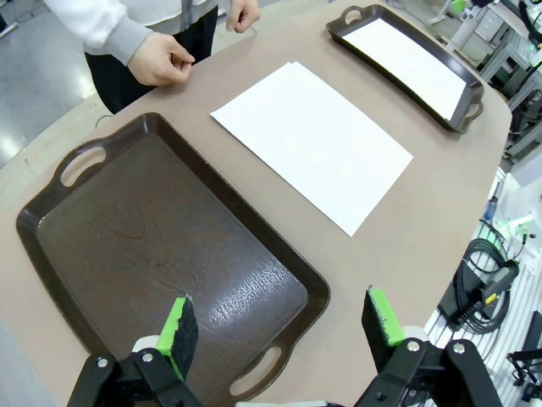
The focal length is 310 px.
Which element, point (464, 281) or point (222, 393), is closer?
point (222, 393)

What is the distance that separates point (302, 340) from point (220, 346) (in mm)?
108

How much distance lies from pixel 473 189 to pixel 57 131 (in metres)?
1.824

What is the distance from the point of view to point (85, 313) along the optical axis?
0.338 meters

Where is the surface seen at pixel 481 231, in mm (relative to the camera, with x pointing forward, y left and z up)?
(672, -554, -61)

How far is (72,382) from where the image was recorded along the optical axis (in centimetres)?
30.2

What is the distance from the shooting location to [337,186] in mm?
473

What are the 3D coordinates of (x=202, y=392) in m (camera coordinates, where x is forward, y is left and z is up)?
(0.329, 0.085, -0.230)

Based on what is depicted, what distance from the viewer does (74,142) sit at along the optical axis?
1353mm

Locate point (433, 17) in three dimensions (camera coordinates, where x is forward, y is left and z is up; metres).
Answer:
(2.188, -1.519, 1.779)

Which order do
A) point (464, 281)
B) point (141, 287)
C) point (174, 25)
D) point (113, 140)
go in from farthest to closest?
point (464, 281)
point (174, 25)
point (113, 140)
point (141, 287)

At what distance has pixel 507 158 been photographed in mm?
1615

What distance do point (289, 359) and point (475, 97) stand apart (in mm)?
737

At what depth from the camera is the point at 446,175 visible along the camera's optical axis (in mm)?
526

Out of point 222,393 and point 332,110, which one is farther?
point 332,110

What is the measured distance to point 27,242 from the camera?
336 millimetres

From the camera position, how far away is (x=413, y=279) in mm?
436

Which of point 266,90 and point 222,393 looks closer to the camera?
point 222,393

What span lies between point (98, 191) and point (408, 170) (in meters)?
0.514

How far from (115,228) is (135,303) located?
10.8 centimetres

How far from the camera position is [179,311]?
0.121 metres

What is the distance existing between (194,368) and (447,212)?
0.484 meters

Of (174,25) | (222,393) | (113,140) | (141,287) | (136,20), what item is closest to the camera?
(222,393)
